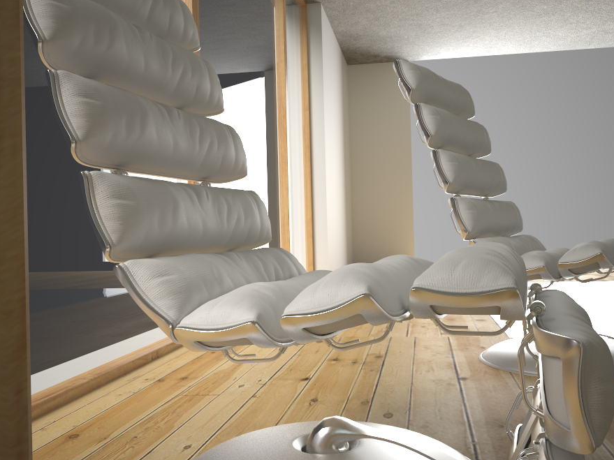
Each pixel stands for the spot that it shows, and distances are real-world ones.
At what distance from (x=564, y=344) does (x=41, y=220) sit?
51.6 inches

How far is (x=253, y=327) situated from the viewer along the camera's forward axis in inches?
30.9

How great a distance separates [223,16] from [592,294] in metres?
2.65

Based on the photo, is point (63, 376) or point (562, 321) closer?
point (562, 321)

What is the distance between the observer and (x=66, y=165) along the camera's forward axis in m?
1.68

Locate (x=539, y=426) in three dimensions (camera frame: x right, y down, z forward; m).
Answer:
(0.32, 0.27, 0.85)

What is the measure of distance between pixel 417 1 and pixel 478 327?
12.3ft

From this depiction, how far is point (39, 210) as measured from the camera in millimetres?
1556

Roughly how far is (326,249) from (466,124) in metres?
3.37

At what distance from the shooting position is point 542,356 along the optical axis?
29.5 inches

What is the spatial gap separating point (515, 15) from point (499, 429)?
17.8 ft

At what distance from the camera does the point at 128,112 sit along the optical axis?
969 mm

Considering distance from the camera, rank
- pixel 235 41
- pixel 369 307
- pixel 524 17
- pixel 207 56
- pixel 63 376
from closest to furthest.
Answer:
pixel 369 307, pixel 63 376, pixel 207 56, pixel 235 41, pixel 524 17

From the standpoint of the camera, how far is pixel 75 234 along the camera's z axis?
5.63ft

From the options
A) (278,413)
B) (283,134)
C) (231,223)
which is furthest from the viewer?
(283,134)

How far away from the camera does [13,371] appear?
1.22ft

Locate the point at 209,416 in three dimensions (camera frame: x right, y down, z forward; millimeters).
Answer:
(-228, 435, 1453)

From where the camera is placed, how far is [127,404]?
158 cm

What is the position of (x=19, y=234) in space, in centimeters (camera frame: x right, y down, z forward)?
(-17, 0, 38)

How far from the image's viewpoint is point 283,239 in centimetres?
436

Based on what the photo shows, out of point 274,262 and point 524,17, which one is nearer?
point 274,262

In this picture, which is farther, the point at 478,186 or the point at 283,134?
the point at 283,134

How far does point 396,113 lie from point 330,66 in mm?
1685
